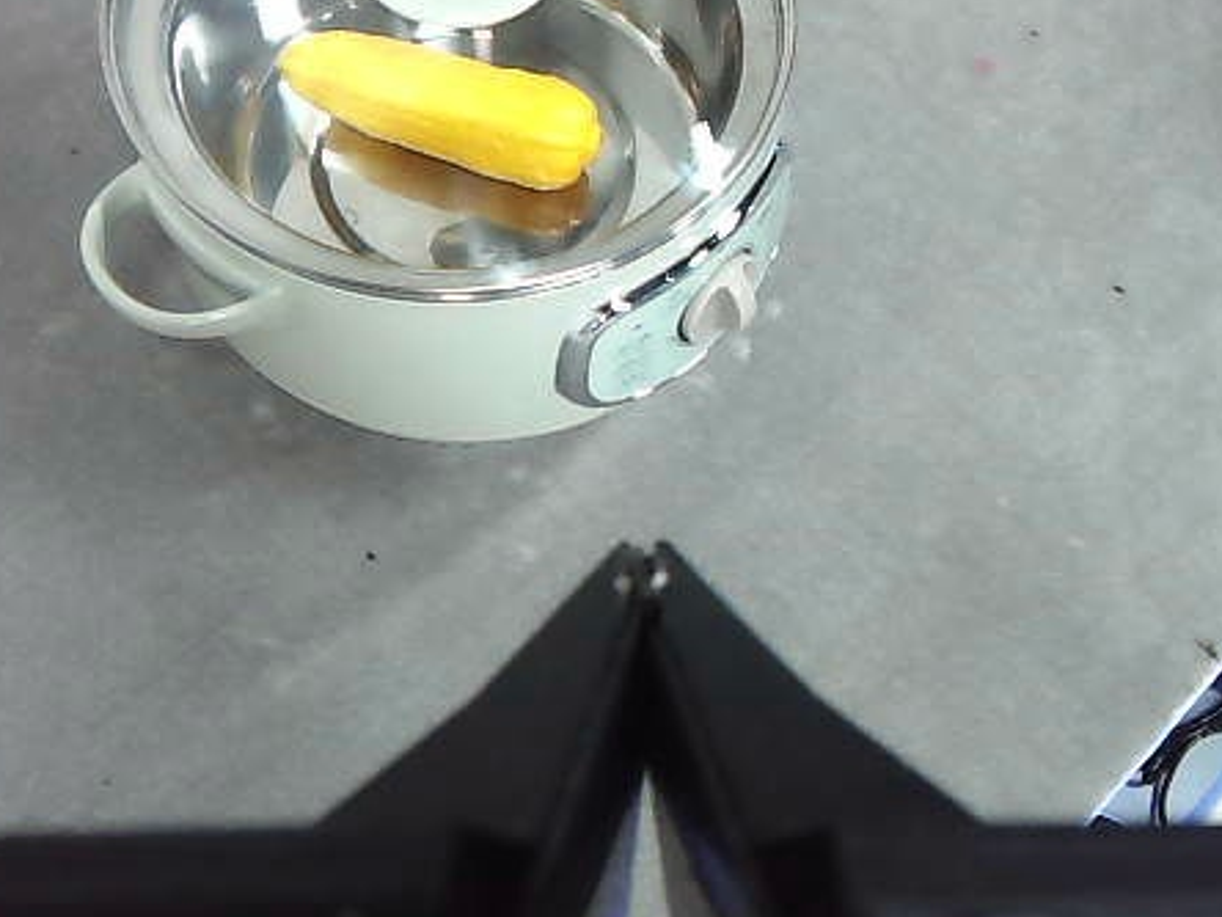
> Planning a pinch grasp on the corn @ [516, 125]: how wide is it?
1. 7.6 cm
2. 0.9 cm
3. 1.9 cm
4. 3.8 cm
4.
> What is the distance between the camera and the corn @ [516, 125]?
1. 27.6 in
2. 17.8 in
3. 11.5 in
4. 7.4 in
2.
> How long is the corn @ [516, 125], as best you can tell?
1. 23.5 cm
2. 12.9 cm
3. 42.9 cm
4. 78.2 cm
2.
